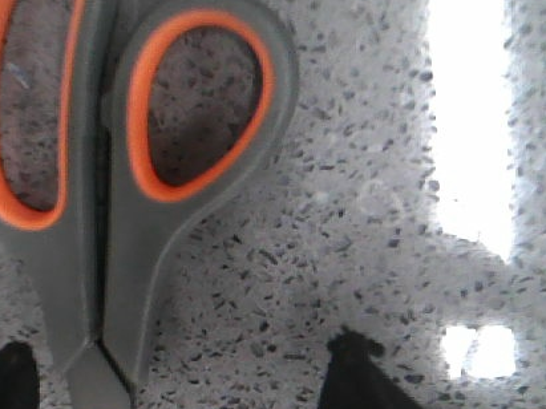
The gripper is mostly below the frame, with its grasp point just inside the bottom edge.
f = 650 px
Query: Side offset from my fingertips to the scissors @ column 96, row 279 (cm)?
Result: left by 2.0 centimeters
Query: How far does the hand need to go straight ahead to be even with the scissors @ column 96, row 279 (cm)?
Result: approx. 4.5 centimeters
